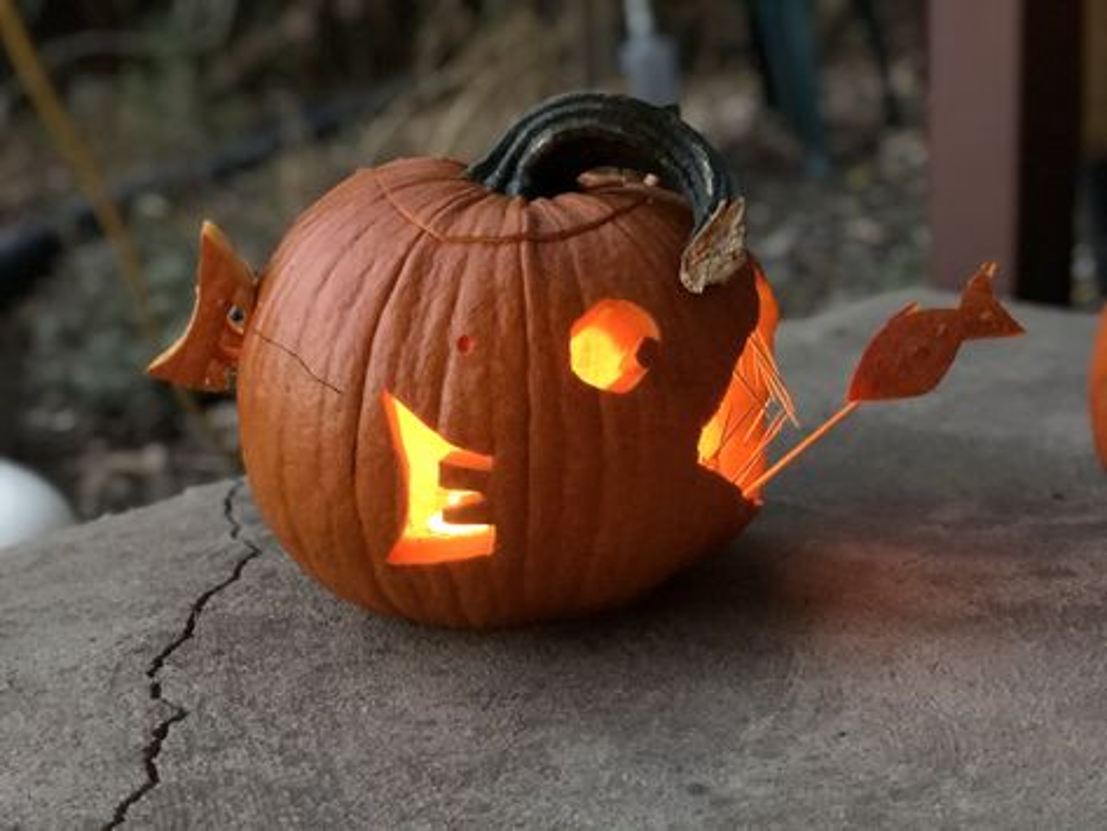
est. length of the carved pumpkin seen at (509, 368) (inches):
15
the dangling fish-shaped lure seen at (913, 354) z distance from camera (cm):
118
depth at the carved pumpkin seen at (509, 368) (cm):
112
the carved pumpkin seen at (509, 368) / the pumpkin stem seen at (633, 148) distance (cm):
13
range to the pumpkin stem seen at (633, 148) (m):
1.17
